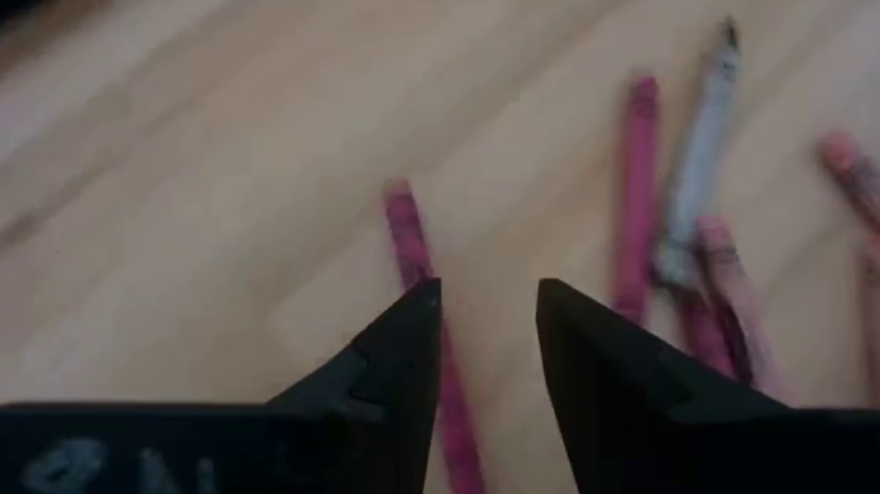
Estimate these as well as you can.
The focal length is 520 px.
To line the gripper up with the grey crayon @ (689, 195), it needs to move 5.7 cm right.
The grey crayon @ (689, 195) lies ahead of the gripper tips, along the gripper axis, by 4.0 cm.
